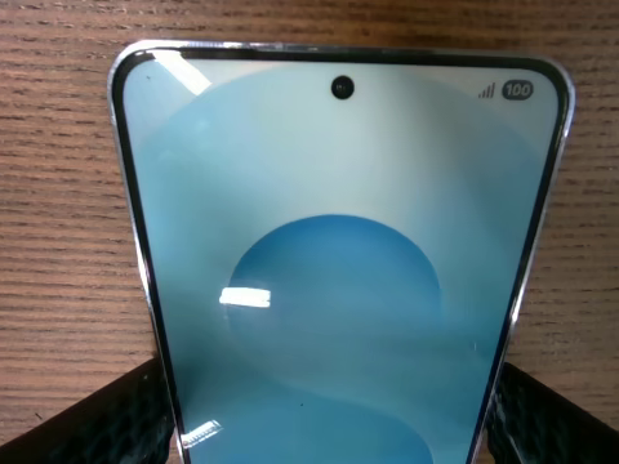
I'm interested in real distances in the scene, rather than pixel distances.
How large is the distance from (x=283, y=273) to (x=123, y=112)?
0.036 metres

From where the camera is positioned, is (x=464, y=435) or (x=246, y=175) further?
(x=464, y=435)

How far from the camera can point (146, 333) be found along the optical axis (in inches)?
3.73

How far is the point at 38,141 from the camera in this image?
0.251 ft

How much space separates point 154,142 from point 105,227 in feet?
0.086

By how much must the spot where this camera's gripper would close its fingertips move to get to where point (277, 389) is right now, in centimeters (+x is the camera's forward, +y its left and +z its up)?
(-1.0, 1.1, 0.2)

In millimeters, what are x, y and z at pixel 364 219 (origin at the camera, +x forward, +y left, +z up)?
(70, -9, 2)

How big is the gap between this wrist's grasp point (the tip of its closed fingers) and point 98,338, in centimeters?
5.3

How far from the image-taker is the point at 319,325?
0.259 ft

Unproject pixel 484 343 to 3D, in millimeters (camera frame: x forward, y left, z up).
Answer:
(81, -35, -22)

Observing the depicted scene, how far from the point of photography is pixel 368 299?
76 millimetres

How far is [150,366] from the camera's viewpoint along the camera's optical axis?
89 mm

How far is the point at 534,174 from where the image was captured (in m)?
0.067

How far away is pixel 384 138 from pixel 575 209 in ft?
0.146

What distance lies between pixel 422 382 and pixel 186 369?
0.157 feet

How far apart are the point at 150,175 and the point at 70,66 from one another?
2.3 cm

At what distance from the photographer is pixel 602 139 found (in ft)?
0.241

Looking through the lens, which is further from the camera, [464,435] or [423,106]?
[464,435]

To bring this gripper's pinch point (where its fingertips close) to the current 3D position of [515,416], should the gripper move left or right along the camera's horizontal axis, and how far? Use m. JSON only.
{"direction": "right", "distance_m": 0.037}

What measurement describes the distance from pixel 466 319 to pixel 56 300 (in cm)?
8.5

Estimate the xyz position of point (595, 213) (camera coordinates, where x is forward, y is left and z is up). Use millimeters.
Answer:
(80, -57, 4)

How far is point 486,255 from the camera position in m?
0.073

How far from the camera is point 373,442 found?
9.1cm
